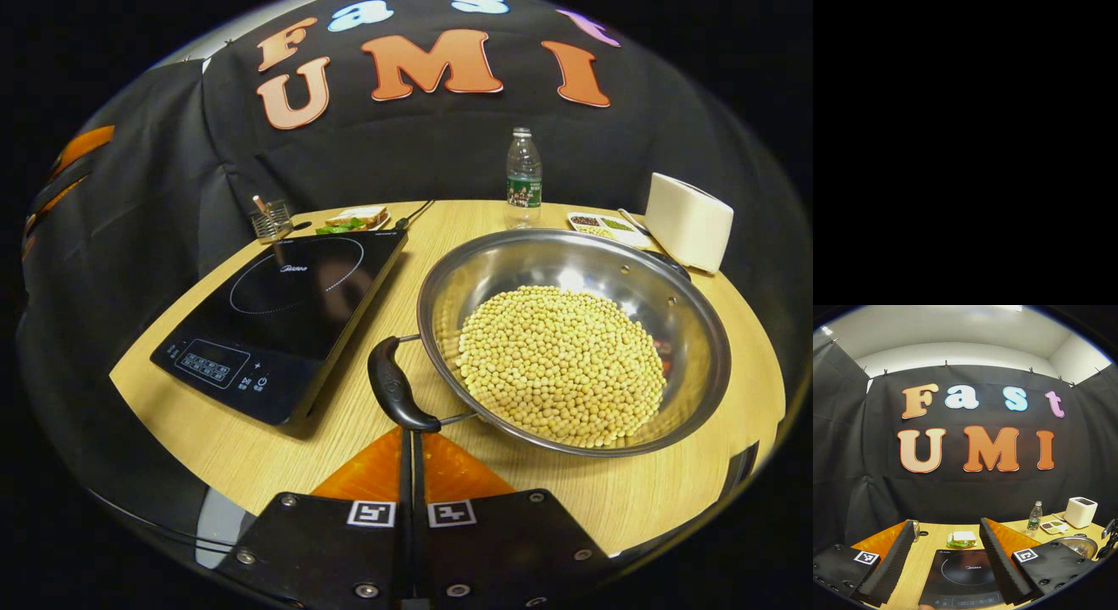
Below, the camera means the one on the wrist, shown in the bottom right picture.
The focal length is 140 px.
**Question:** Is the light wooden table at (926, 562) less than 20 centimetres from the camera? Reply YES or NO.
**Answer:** NO

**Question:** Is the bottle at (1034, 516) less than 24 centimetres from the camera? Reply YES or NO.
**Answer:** NO

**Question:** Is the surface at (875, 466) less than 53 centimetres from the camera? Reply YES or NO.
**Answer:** NO

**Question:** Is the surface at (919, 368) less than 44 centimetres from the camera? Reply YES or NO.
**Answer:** NO

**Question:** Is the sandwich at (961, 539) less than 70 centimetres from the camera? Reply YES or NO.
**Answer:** YES

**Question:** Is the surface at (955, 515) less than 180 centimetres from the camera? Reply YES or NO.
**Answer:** YES

